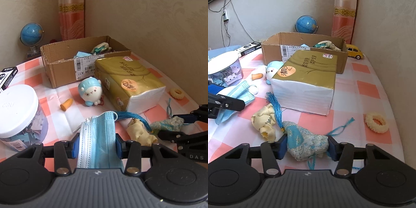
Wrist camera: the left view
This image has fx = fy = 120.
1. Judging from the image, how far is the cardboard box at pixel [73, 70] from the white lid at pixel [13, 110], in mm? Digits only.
163
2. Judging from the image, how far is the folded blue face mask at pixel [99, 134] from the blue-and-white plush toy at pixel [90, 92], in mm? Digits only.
99
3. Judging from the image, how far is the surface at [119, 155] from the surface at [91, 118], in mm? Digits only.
68
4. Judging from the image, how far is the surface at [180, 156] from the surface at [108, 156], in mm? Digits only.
73
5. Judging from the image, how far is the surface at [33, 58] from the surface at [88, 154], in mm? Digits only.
1015
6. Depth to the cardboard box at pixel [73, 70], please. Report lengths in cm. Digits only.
25.7
